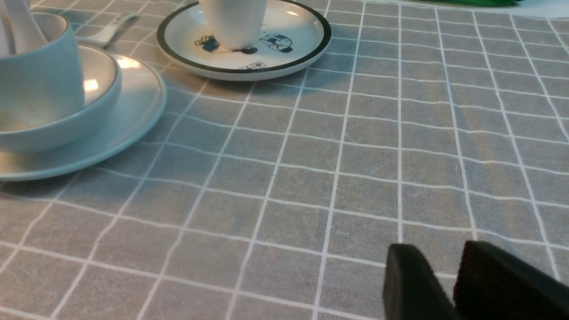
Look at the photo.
Of point (435, 148) and point (541, 255), the one with the larger depth is point (435, 148).
The segment joining point (347, 48) and point (541, 255) has a length of 30.2 centimetres.
The distance of point (435, 148) from point (264, 240) is about 17.2 centimetres.
